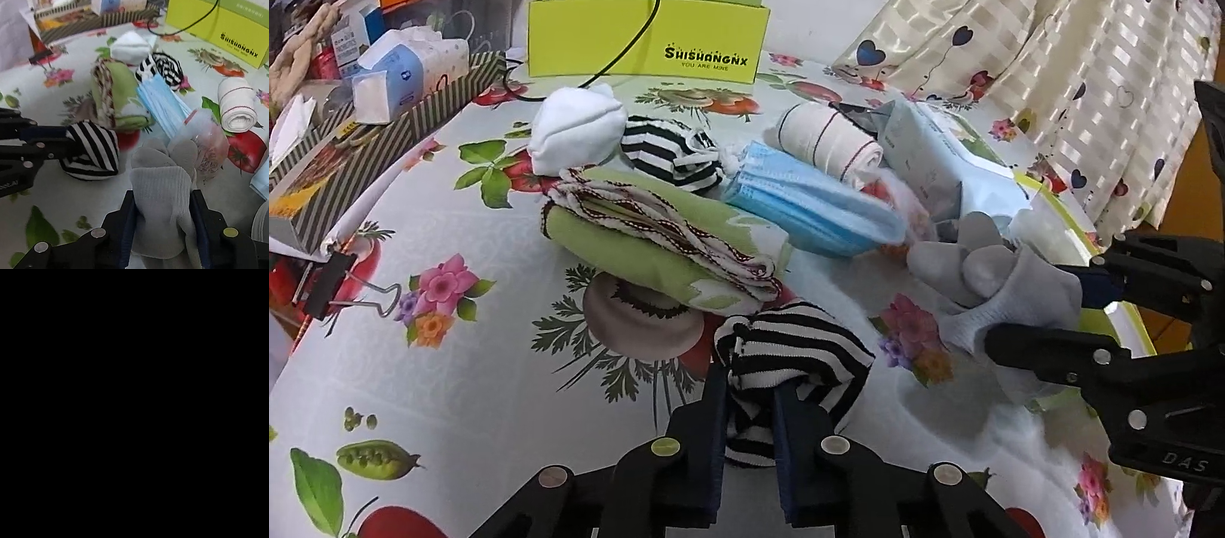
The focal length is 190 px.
Please compute the straight-line distance between the surface at (266, 142) and the bunched pale grey sock at (162, 202). Round it. Tell me briefly.
=> About 0.20 metres.
I want to know how far the bunched pale grey sock at (162, 202) is from the camera. Round it. Tell me briefly.
=> Roughly 0.10 metres from the viewpoint.
What's the depth of the surface at (202, 122) in this frame? Round it. Tell me briefly.
=> About 0.15 metres from the camera.
Report the depth value at the surface at (222, 182). Round it. Tell me briefly.
=> 0.18 metres, roughly.
How distant is the surface at (222, 182) from the surface at (202, 122)? Round it. Tell me briefly.
=> Around 0.08 metres, point to point.
